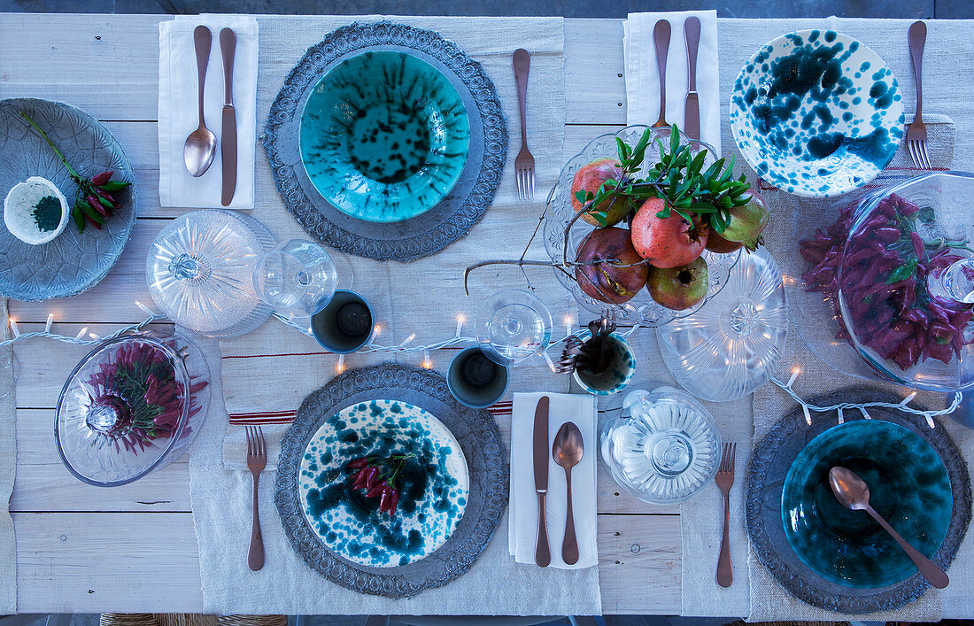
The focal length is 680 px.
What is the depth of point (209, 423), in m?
0.948
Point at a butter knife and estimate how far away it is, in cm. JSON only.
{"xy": [228, 118], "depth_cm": 93.8}
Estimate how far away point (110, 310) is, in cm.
95.5
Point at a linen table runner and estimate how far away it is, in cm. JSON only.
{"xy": [399, 313], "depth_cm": 94.8}
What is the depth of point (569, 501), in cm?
92.4
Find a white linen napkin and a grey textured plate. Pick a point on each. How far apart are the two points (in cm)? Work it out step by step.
White linen napkin: at (188, 116), depth ≈ 94.8 cm
Grey textured plate: at (440, 214), depth ≈ 93.8 cm
Gap in the image plane ≈ 38.1 cm
Depth gap = 94.8 - 93.8 = 1.0 cm
Total distance = √(gap in the image plane² + depth gap²) = √(38.1² + 1.0²) = 38.1 cm
